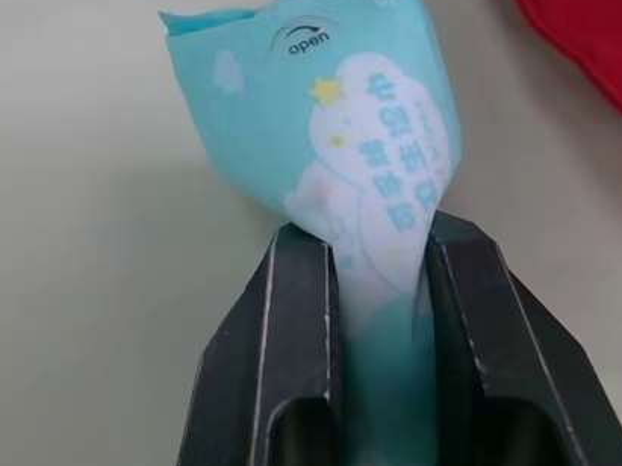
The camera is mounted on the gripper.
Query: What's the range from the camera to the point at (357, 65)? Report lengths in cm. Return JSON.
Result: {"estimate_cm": 8.2}
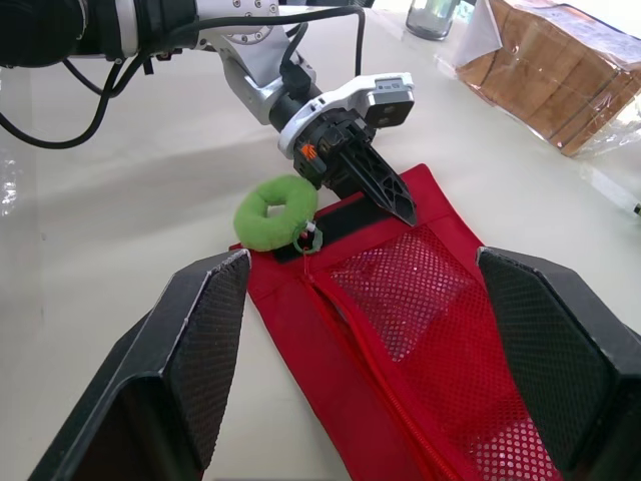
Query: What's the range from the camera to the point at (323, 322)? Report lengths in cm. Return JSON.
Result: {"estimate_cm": 26.1}
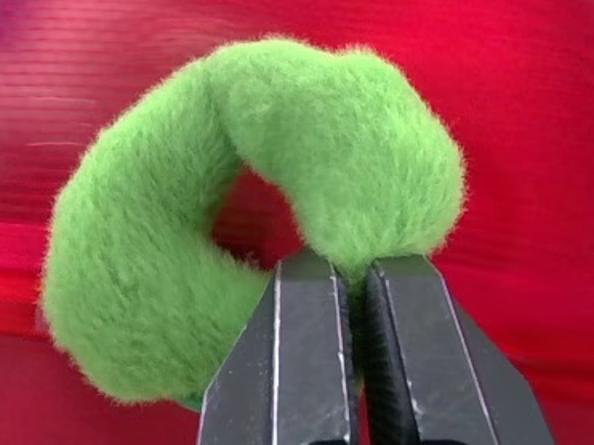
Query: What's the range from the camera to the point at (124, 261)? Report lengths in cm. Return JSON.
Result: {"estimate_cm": 9.3}
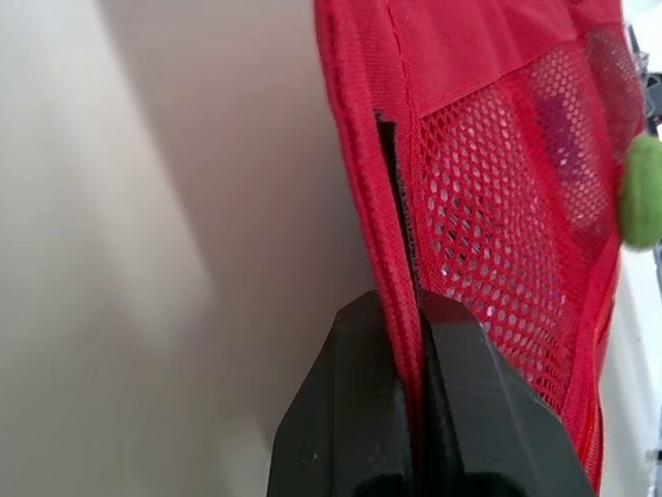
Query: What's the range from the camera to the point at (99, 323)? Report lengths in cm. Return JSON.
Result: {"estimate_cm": 7.7}
